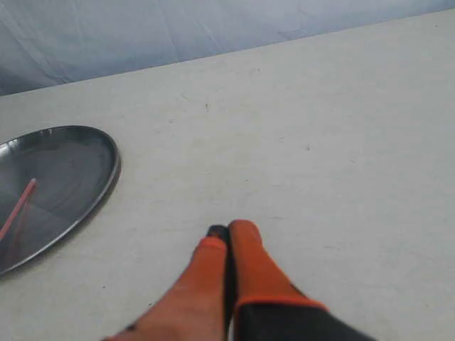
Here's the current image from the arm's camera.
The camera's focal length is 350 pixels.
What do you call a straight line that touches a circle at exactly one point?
It is called a tangent.
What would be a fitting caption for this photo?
Gripper poised over a nearly bare table
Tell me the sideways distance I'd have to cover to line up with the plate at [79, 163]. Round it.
Around 19 centimetres to the left.
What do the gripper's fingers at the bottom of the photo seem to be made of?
They seem to be made of orange and black plastic.
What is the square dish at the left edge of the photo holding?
The dish is rounded, and holds a thin reddish stick.
